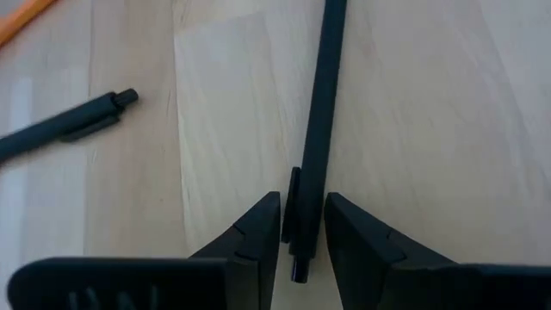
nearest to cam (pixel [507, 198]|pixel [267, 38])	pixel [507, 198]
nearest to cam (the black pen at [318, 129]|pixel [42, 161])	black pen at [318, 129]
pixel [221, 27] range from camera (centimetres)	13.2
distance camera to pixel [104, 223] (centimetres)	12.0
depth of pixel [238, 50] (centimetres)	12.8
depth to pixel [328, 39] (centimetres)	11.9
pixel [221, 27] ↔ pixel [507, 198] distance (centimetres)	13.7
